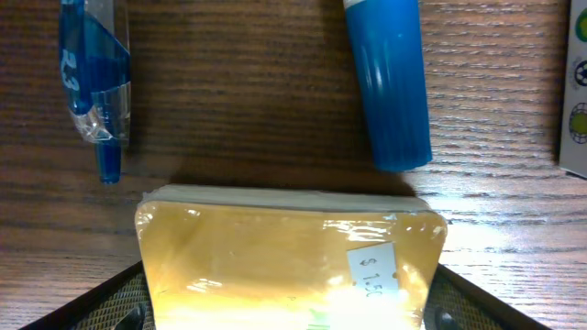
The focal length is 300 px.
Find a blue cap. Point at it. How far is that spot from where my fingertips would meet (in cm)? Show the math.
Where the fingertips would meet: at (290, 273), depth ≈ 9.5 cm
Blue cap: at (382, 19), depth ≈ 6.2 cm
Forward = object depth - fingertip depth = 6.2 - 9.5 = -3.3 cm
Right of the fingertips ≈ 1.9 cm
Down from the fingertips ≈ -6.5 cm
Straight-line distance = √(forward² + right² + down²) = √((-3.3)² + 1.9² + (-6.5)²) = 7.5 cm
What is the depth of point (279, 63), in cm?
7.8
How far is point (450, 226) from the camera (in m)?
0.09
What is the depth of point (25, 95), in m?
0.08
